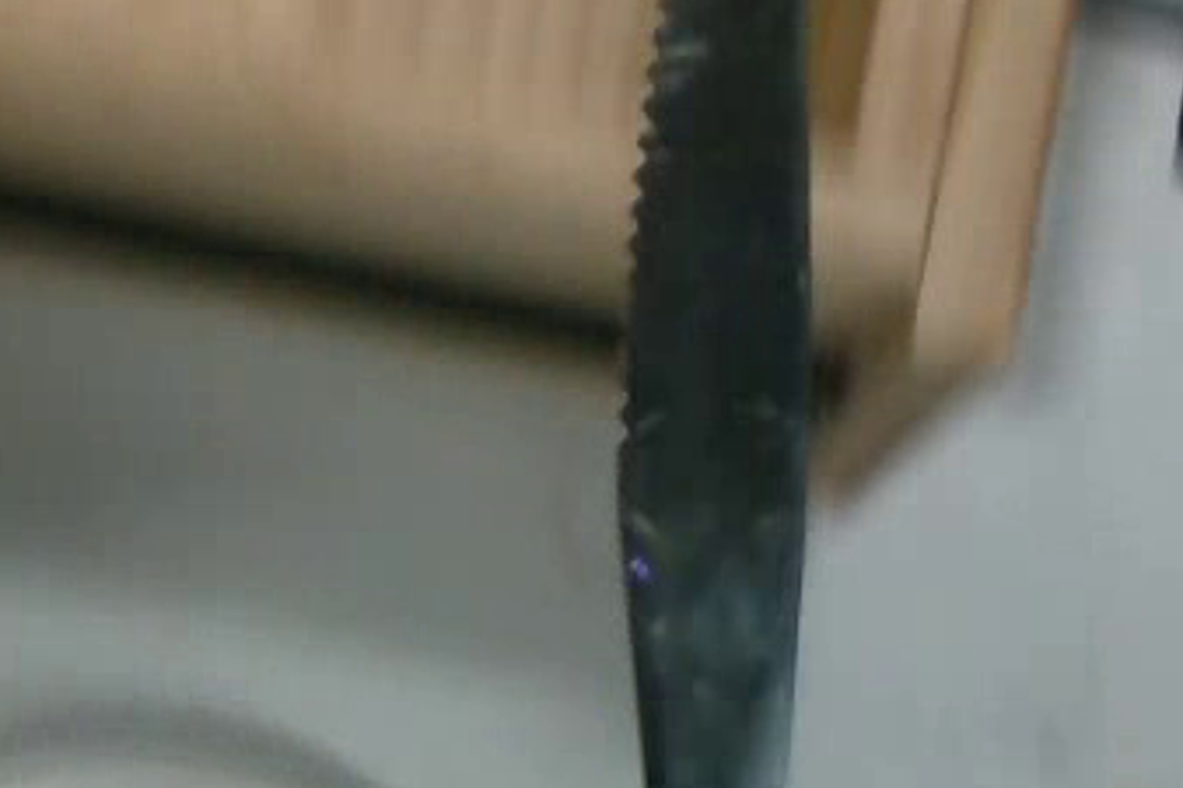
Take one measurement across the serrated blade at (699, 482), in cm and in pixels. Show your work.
Actual size ≈ 1.5 cm
Opposite edges: (617, 478), (806, 488)
Apparent size = √((806 - 617)² + (488 - 478)²) = 189 px
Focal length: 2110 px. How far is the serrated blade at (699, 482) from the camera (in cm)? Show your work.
Depth = focal length × actual size / apparent size = 2110 × 1.5 / 189 = 16.7 cm
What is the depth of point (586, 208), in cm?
37.3
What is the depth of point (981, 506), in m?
0.45
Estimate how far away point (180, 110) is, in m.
0.37
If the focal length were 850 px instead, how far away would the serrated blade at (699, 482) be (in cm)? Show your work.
Depth = focal length × actual size / apparent size = 850 × 1.5 / 189 = 6.7 cm
